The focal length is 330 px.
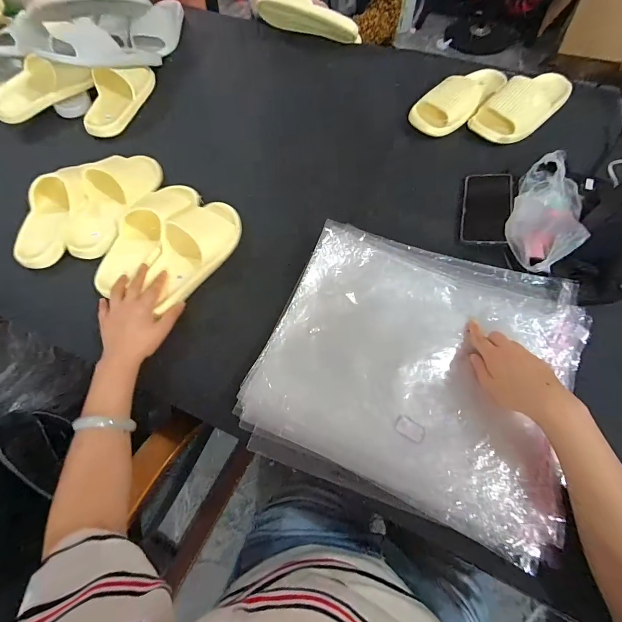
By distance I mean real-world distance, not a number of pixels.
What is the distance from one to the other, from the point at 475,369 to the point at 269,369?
0.284m

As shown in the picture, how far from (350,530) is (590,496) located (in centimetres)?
34.0

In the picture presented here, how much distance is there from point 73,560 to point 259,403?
0.223 metres

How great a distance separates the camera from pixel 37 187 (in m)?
0.591

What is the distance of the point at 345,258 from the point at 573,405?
0.335 metres

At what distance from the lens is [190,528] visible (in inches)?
42.79

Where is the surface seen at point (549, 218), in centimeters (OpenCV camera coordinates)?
(35.6, -13.9, 48.9)

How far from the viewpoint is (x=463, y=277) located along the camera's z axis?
51.1 cm

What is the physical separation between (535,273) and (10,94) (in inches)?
43.92

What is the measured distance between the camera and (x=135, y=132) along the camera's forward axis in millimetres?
750

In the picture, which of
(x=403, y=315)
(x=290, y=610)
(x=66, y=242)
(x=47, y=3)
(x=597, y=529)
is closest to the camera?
(x=290, y=610)

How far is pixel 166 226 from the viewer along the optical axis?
1.789ft

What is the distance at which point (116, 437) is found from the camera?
406mm

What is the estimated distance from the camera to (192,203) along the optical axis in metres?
0.603

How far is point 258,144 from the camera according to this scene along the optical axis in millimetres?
712

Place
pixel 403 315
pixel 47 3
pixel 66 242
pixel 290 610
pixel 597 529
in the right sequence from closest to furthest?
pixel 290 610, pixel 597 529, pixel 403 315, pixel 66 242, pixel 47 3

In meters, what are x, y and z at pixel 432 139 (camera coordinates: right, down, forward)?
(0.260, -0.366, 0.699)

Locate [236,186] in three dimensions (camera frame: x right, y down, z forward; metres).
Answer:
(-0.159, -0.265, 0.696)

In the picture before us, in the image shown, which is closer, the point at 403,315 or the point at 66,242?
the point at 403,315

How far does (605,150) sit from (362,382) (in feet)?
2.295

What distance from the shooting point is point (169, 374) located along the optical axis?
0.765 metres

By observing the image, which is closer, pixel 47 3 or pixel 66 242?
pixel 66 242

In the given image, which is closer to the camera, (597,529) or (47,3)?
(597,529)
